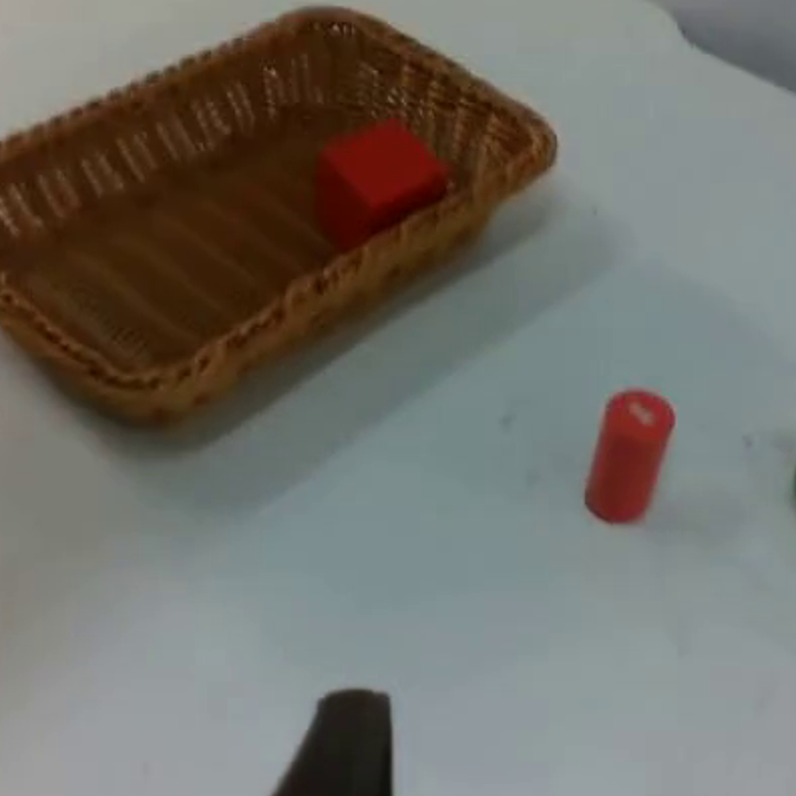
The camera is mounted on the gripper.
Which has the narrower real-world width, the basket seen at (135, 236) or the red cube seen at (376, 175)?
red cube
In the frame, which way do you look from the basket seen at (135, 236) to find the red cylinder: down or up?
down
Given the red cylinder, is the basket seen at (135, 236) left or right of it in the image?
left
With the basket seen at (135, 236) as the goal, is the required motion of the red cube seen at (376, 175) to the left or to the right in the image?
left
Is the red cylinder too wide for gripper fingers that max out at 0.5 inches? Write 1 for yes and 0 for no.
1
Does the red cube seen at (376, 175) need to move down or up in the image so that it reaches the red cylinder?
down
